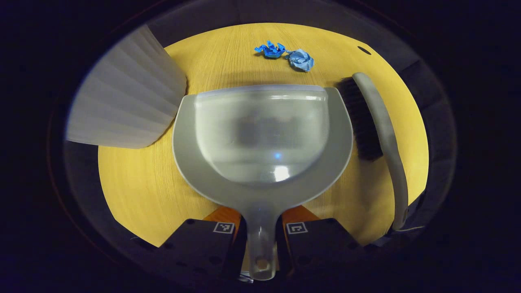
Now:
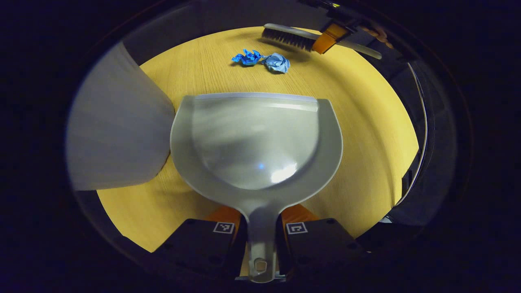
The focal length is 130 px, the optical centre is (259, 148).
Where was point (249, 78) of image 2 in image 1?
[267, 70]
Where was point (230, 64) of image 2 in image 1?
[254, 54]
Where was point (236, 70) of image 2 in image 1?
[257, 61]
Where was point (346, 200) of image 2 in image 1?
hidden
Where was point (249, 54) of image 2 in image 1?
[272, 46]
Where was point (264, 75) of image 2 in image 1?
[283, 69]
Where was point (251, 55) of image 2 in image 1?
[274, 48]
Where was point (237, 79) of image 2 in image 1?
[254, 69]
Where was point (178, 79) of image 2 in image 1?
[200, 60]
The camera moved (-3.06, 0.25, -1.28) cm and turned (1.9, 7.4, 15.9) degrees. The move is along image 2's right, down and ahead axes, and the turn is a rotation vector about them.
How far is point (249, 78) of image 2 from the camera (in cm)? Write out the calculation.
Match in image 1: (267, 70)
Lens distortion: too large to triangulate
Depth ≈ 18.2 cm
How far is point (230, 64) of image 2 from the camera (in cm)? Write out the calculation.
Match in image 1: (254, 54)
Lens distortion: too large to triangulate
Depth ≈ 18.6 cm
